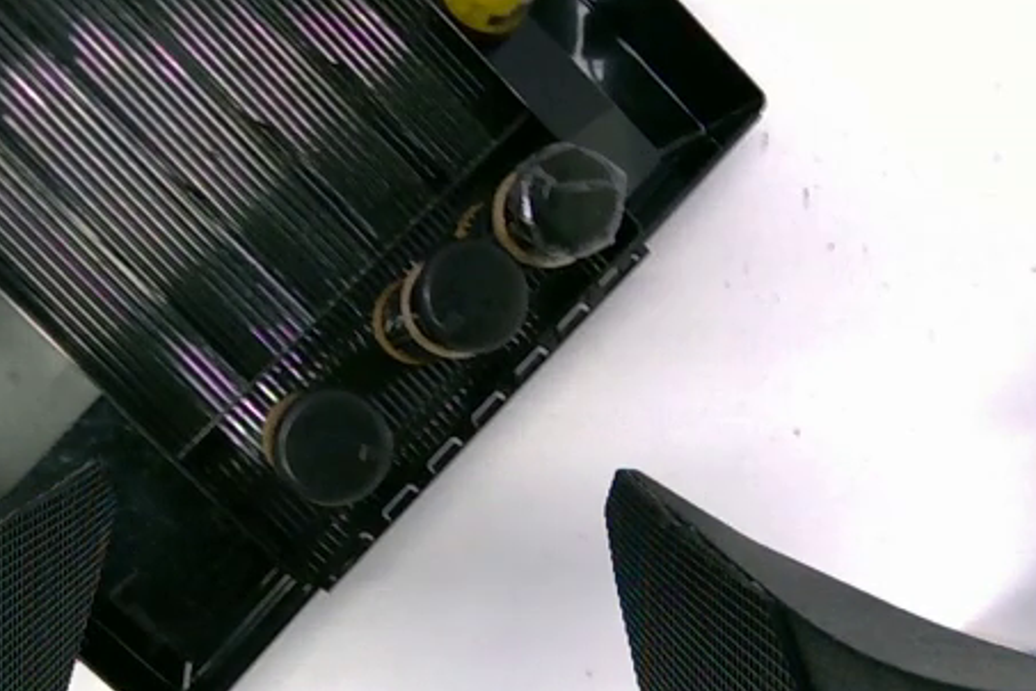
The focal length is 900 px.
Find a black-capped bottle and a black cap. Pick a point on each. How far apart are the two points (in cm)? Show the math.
Black-capped bottle: at (554, 211), depth ≈ 31.9 cm
Black cap: at (330, 445), depth ≈ 31.0 cm
Gap across the image ≈ 11.4 cm
Depth gap = 31.9 - 31.0 = 0.9 cm
Distance = sqrt(gap across the image^2 + depth gap^2) = sqrt(11.4^2 + 0.9^2) = 11.4 cm
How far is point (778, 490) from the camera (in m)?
0.45
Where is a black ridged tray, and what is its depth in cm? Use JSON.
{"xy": [136, 67], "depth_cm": 39.6}
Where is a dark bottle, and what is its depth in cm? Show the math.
Position in the image: (456, 307)
Edges: (419, 263), (482, 353)
Apparent size = sqrt((482 - 419)^2 + (353 - 263)^2) = 110 px
Physical size ≈ 3.9 cm
Depth = focal length * physical size / apparent size = 900 * 3.9 / 110 = 31.9 cm
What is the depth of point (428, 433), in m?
0.41
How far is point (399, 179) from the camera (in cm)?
41.6
